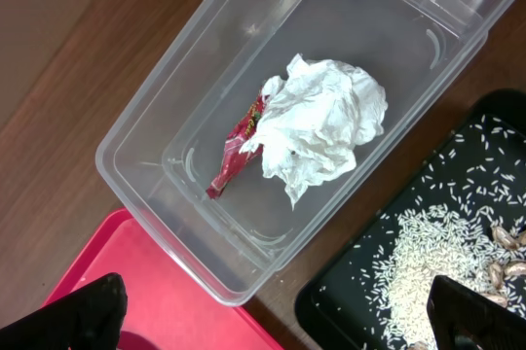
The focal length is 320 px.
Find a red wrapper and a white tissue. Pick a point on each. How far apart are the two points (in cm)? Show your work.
Red wrapper: at (237, 159), depth: about 32.9 cm
White tissue: at (323, 112), depth: about 29.2 cm
Difference across the image: about 9.4 cm
Depth difference = 32.9 - 29.2 = 3.7 cm
Distance = sqrt(difference across the image^2 + depth difference^2) = sqrt(9.4^2 + 3.7^2) = 10.1 cm
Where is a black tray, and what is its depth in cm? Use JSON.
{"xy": [336, 319], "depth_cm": 31.2}
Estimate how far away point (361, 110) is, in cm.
28.8
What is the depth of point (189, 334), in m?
0.35
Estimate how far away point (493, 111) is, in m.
0.29
